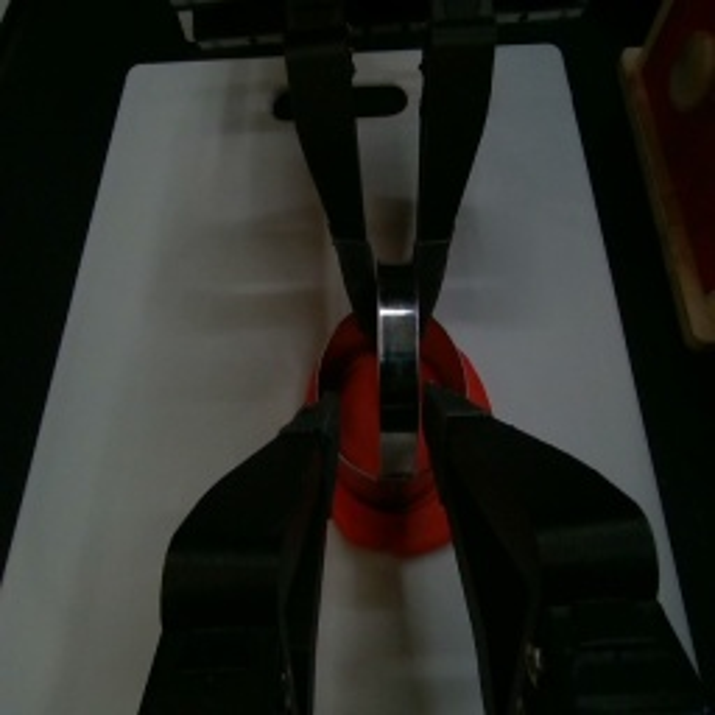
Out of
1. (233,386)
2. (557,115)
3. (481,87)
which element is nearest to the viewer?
(481,87)

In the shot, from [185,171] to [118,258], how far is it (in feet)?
0.18

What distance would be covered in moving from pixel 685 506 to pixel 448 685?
11.3 cm

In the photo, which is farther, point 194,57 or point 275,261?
point 194,57

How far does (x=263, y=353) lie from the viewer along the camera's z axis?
21.3cm

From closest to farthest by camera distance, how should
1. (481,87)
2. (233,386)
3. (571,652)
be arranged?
(571,652) → (481,87) → (233,386)

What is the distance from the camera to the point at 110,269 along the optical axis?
23.5cm

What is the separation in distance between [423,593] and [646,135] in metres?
0.22

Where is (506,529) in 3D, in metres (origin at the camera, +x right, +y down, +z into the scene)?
(0.029, 0.024, 0.082)

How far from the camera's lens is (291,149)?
258mm

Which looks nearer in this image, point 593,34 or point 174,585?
point 174,585

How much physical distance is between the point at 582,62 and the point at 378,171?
5.69 inches

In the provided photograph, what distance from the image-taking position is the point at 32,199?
0.837 feet

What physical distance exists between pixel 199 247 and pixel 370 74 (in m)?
0.14

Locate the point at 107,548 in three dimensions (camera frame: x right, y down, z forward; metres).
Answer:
(-0.106, 0.061, 0.185)

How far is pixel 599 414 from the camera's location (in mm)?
194

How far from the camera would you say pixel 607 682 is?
63mm

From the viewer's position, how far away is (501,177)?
9.57 inches

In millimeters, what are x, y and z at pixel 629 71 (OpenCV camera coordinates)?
(164, -129, 259)

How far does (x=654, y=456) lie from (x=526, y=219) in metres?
0.11

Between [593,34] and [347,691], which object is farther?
[593,34]

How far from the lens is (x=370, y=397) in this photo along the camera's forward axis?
7.41 inches

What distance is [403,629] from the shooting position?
16.9cm
